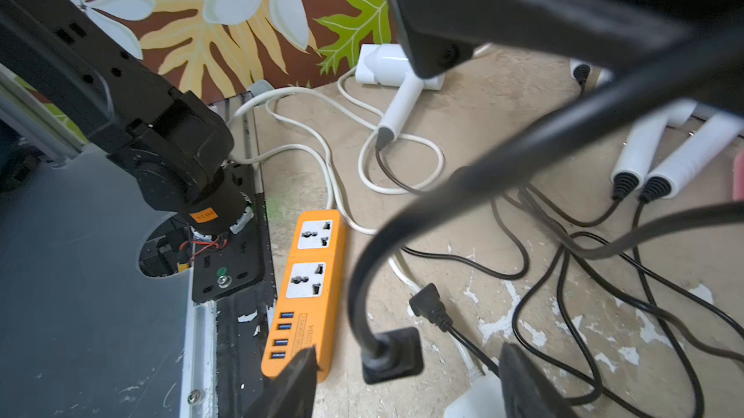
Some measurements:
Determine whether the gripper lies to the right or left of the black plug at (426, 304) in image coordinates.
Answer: left
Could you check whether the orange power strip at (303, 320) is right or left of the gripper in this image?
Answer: left
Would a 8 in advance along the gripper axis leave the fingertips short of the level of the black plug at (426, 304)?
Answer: no
